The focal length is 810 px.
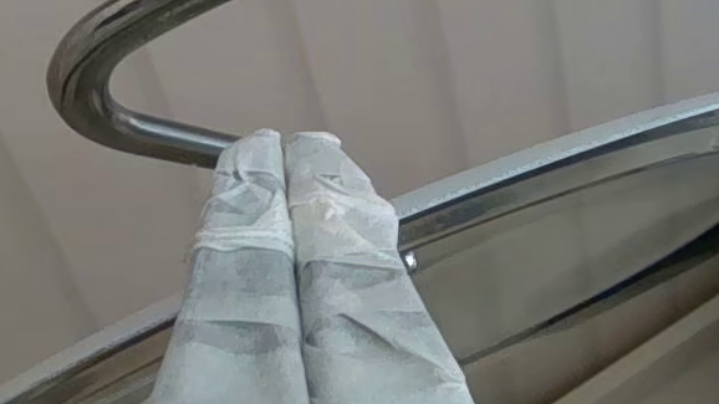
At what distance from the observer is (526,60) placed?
45.0 cm

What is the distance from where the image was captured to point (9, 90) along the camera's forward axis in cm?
30.3

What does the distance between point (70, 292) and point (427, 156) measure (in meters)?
0.20

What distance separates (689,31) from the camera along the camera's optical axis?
1.691ft

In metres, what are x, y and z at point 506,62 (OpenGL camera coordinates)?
(0.075, 0.073, -0.443)

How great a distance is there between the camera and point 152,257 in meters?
0.37

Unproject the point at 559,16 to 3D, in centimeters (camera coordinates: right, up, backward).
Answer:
(10.3, 9.8, -45.2)

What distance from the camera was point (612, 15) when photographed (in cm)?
47.3

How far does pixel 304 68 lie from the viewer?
379 mm

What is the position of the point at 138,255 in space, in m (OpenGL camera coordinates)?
(-0.102, -0.025, -0.362)

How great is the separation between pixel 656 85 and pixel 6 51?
0.38 metres

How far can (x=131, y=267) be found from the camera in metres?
0.36

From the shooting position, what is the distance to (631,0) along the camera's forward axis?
0.48 meters

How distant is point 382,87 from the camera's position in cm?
40.6

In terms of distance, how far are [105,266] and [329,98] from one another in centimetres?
13.3

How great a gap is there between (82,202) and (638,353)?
0.36 meters
